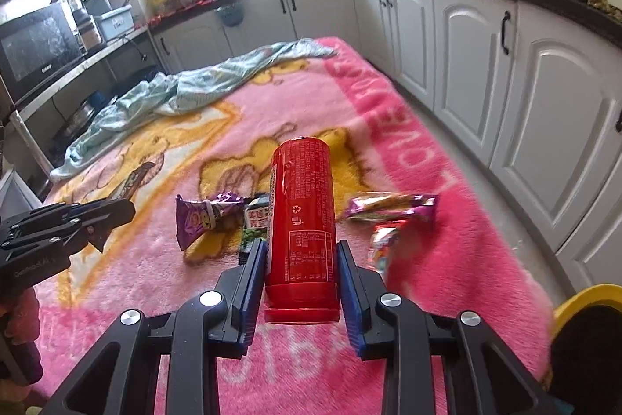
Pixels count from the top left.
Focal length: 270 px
If the image is turned a quarter turn clockwise, does the green packet near (x=254, y=226) end up higher or lower than the red wrapper near (x=383, y=244)? Answer: higher
Turn this picture upside down. Is the pink-yellow wrapper near (x=390, y=205) then on the right or left of the green packet near (x=254, y=226)? Answer: left
If a robot that mixes up left and right were told to grab the one on the left in this view, which of the red wrapper near (x=383, y=244) or the purple wrapper near (x=201, y=217) would it grab? Answer: the red wrapper
To make the purple wrapper near (x=201, y=217)'s bounding box enclose the pink-yellow wrapper near (x=390, y=205) as well, do you extend it on the left or right side? Answer: right
Relative to the purple wrapper near (x=201, y=217), does the red can near (x=300, y=217) belong to the foreground or the background of the shot? Answer: the foreground
